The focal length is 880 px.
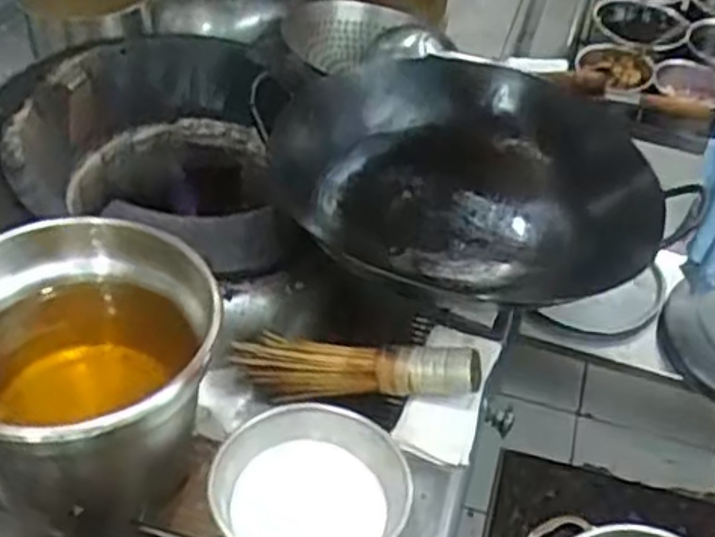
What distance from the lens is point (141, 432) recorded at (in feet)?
2.293

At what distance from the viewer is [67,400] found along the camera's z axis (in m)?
0.803

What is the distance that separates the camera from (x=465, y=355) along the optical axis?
904 mm

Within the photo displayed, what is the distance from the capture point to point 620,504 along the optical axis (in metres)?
1.745

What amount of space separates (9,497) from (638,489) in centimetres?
133.9

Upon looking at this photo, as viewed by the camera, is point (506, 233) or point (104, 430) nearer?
point (104, 430)

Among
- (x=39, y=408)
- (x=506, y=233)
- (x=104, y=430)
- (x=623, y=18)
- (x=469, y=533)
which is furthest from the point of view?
(x=469, y=533)

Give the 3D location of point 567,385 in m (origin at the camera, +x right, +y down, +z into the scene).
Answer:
(0.468, 0.259, 1.942)

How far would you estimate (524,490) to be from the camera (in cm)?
176.0

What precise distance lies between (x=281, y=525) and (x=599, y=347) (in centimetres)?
110.7

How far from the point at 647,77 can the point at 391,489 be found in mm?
817

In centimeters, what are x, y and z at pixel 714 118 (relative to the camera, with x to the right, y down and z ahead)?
(52.5, -22.1, 127.0)

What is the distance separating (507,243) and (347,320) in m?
0.222

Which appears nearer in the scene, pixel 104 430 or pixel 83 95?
pixel 104 430

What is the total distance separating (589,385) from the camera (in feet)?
6.417

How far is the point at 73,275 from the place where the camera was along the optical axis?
781mm

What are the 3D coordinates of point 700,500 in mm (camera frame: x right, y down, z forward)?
(685, 462, 1742)

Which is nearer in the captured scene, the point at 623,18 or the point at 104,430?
the point at 104,430

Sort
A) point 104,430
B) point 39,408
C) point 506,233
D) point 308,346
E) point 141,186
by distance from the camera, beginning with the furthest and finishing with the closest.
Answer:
point 141,186
point 506,233
point 308,346
point 39,408
point 104,430

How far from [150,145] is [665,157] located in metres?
0.778

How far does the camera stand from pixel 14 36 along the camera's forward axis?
1416 mm

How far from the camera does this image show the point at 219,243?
940 mm

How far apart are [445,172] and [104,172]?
0.485 meters
